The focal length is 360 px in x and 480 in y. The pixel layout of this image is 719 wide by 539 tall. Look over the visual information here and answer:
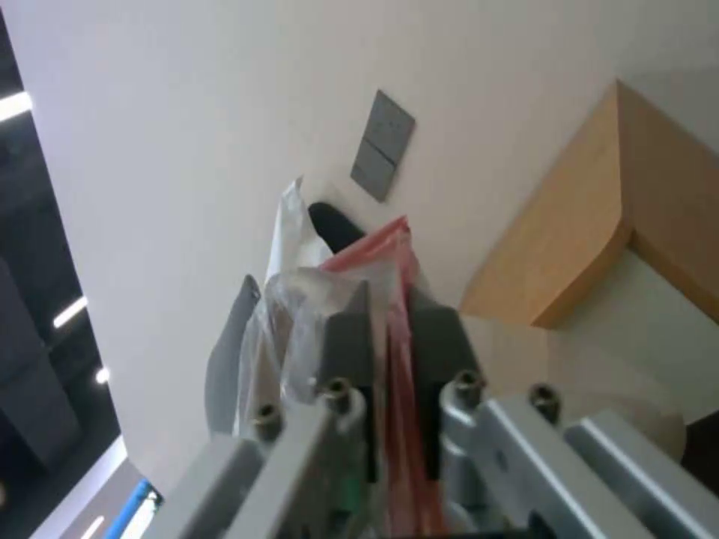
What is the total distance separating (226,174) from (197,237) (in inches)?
12.86

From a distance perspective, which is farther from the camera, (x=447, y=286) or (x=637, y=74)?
(x=447, y=286)

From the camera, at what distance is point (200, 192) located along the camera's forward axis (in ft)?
3.792

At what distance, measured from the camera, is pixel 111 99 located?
1.146 metres

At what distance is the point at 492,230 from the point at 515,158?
0.416 feet

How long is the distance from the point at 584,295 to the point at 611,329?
2.09 inches

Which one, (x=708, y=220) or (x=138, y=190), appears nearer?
(x=708, y=220)

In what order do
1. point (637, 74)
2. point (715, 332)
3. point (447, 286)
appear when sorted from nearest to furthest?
point (715, 332)
point (637, 74)
point (447, 286)

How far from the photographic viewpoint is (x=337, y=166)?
34.07 inches

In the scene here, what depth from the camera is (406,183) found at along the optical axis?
80.1 cm

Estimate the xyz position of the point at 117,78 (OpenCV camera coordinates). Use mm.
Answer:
(-735, -440, 1092)

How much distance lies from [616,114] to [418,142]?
1.211ft

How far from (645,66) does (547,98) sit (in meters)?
0.130

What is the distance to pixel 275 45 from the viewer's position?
0.799m

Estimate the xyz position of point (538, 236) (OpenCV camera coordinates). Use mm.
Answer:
(243, -36, 491)

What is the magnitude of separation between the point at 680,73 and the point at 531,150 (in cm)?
20.8

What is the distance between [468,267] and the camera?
82.2cm

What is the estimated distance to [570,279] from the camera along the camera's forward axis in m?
0.333

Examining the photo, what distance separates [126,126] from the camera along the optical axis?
1.183 metres

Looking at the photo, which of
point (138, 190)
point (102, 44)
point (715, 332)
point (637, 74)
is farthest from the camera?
point (138, 190)

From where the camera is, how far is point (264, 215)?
3.453 ft

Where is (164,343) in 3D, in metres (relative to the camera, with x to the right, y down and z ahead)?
(-0.892, 0.249, 1.654)

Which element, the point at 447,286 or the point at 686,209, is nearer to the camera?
the point at 686,209
